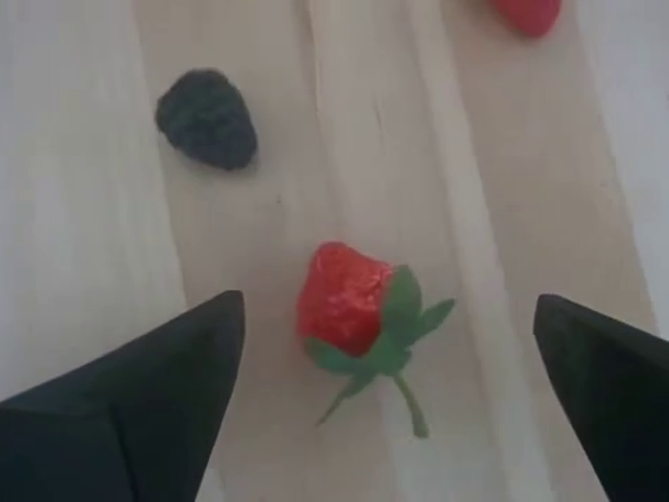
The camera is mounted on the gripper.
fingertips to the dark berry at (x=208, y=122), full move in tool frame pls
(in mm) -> 49 to the left, 45 up, 34 forward
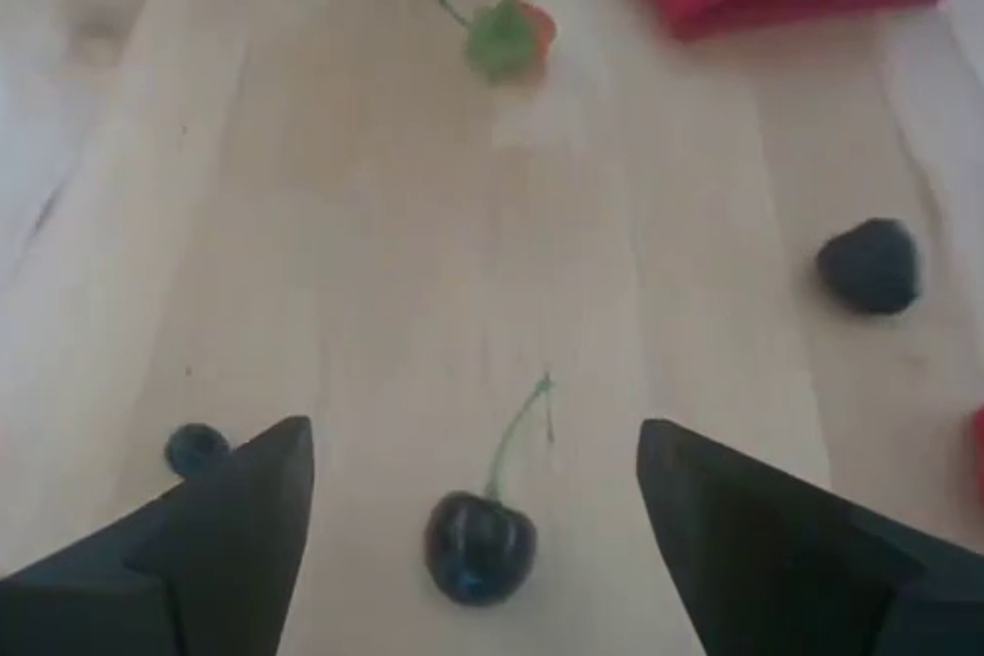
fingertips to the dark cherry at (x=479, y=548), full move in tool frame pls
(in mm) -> 7 to the right, 38 down, 28 forward
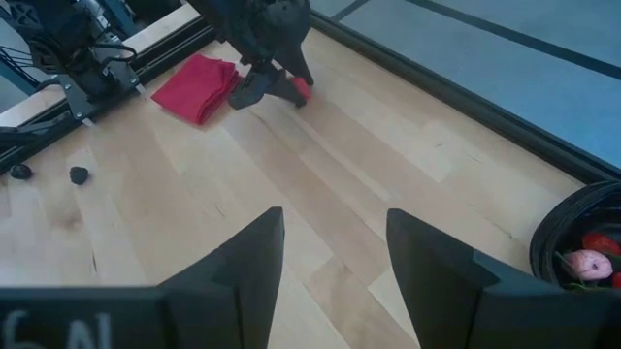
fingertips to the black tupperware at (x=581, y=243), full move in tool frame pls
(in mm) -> 233 to the right, 100 down, 144 forward
